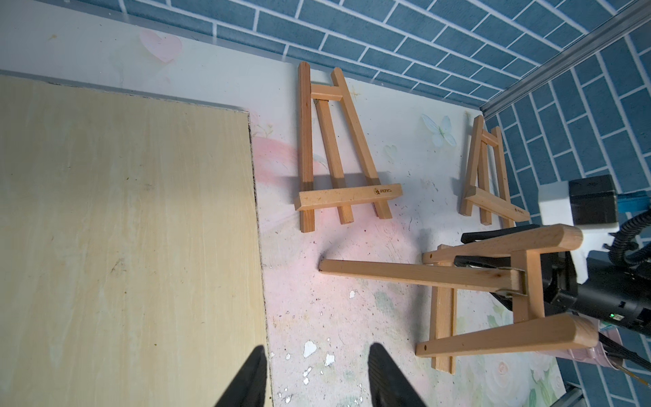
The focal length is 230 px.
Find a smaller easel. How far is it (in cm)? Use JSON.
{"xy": [342, 197], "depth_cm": 34.9}
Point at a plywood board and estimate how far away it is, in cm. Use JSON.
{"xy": [132, 304], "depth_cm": 24.4}
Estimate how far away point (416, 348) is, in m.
0.389
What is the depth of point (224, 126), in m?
0.326
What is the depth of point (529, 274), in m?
0.209
